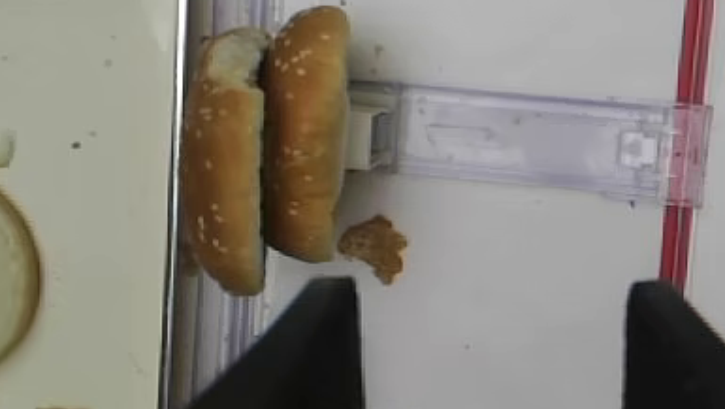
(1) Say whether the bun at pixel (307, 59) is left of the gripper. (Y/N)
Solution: Y.
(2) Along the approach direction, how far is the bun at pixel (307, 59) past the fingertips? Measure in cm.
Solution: 16.1 centimetres.
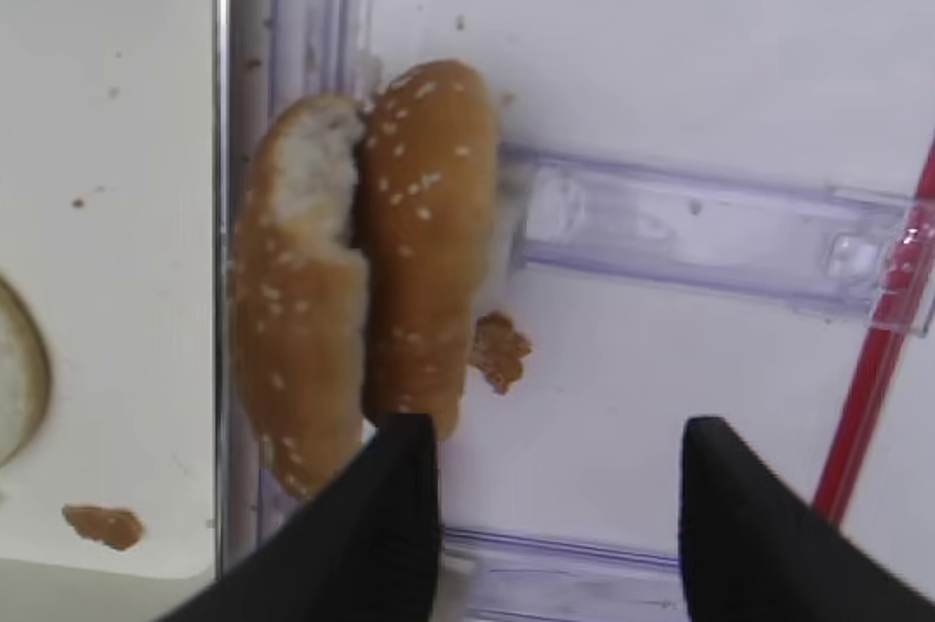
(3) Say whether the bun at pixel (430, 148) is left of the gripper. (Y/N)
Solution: Y.
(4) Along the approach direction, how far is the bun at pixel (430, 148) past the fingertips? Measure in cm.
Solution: 5.6 centimetres.
